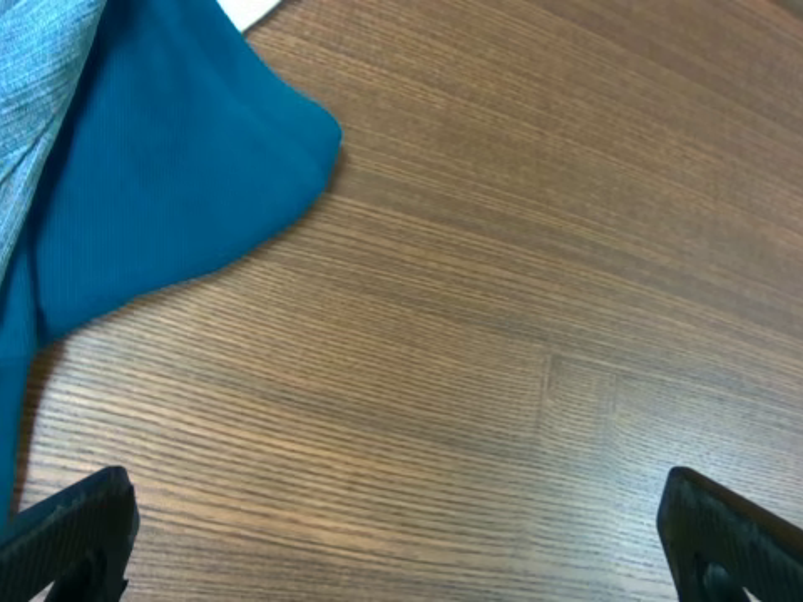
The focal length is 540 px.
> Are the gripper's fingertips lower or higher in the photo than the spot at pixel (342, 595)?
The gripper's fingertips are higher in the photo.
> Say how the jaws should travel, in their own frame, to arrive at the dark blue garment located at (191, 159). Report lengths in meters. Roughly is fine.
0.08 meters to the left, 0.03 meters up and 0.13 meters forward to get there.
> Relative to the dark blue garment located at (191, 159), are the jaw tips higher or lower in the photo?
The jaw tips are lower in the photo.
